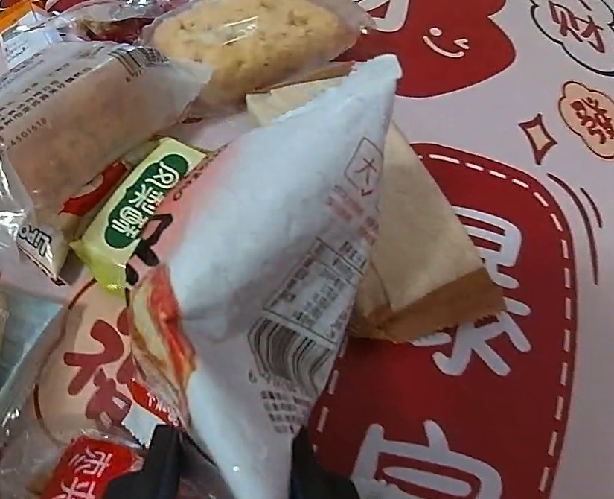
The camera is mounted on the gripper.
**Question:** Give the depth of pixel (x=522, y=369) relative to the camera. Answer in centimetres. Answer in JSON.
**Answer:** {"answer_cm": 15.2}

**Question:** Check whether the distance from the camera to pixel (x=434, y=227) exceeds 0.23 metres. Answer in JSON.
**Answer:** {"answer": false}

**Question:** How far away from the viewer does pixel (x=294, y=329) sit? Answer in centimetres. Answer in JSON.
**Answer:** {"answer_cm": 10.4}

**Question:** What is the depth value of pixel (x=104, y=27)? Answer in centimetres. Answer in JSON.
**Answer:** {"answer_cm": 19.9}

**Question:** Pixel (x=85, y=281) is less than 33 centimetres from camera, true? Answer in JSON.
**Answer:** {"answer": true}

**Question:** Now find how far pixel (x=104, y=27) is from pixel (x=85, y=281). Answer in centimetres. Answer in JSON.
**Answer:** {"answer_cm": 13.4}

